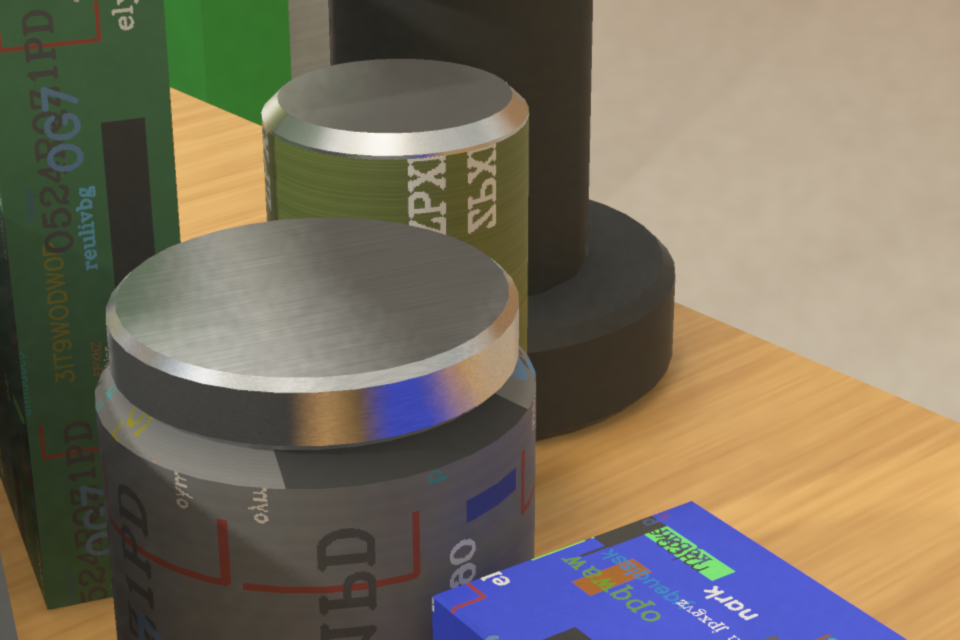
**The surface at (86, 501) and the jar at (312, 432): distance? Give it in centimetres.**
15.0 cm

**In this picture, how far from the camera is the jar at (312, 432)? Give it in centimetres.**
36.5 cm

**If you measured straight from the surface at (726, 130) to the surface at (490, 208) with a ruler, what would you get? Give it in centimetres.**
257.6 cm

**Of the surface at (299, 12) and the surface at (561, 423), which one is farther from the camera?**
The surface at (299, 12)

